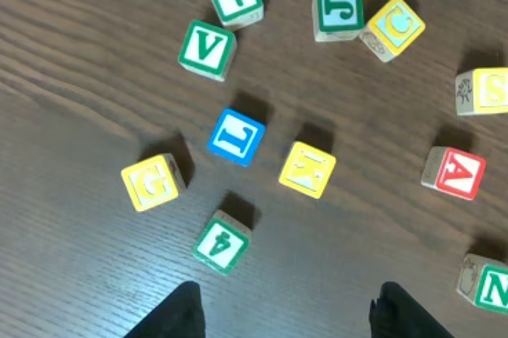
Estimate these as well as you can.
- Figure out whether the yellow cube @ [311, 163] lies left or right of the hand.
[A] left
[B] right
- [B] right
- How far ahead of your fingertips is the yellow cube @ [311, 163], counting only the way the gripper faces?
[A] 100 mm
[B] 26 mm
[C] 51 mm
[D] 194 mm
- [D] 194 mm
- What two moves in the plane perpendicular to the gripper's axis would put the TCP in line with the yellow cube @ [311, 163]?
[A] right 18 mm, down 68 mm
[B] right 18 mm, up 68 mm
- [A] right 18 mm, down 68 mm
